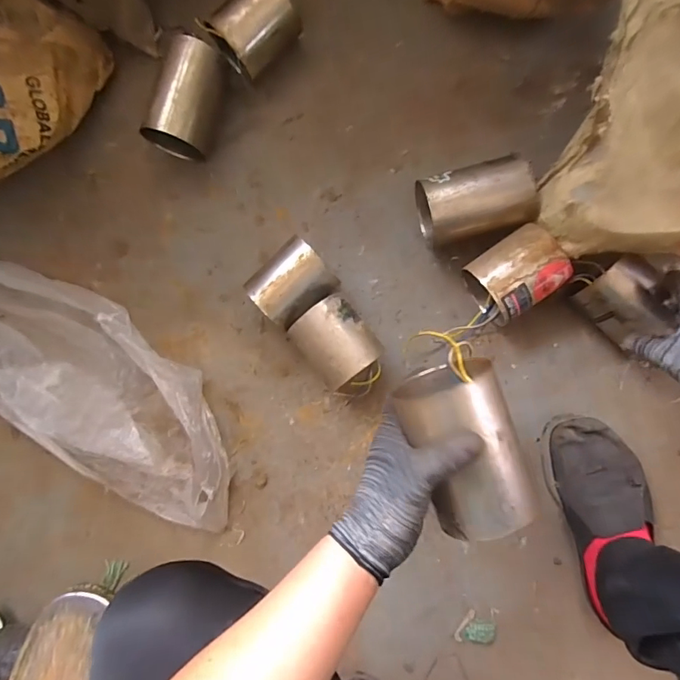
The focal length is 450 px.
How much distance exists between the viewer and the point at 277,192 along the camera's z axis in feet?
2.19

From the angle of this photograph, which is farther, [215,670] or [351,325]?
[351,325]

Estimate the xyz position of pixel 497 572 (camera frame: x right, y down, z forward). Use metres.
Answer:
(0.220, 0.323, 0.623)

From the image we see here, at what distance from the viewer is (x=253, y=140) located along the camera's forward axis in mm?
664

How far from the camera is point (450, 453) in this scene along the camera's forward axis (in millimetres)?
337

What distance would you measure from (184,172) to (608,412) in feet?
2.30

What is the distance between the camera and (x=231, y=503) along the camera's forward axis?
2.163 feet

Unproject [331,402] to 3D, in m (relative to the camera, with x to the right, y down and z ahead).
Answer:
(-0.013, 0.090, 0.647)

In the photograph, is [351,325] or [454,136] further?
[454,136]

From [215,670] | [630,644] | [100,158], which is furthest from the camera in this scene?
[100,158]

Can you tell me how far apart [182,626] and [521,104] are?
74.5 centimetres

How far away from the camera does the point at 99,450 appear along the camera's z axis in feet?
2.05

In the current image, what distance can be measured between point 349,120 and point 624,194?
385 mm

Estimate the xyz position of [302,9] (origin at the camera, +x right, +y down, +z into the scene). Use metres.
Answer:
(-0.055, -0.487, 0.660)

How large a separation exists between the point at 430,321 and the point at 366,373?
0.12 m

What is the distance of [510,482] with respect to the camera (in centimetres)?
36.8

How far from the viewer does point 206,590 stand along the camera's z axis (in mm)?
400

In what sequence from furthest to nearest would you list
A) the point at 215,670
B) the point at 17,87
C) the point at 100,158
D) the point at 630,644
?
the point at 100,158 > the point at 17,87 > the point at 630,644 > the point at 215,670

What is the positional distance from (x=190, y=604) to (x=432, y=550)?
1.194ft

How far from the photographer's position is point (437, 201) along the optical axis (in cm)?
54.8

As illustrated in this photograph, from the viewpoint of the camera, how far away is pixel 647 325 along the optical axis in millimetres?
539

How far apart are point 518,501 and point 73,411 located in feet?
1.91

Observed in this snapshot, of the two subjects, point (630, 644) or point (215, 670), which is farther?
point (630, 644)
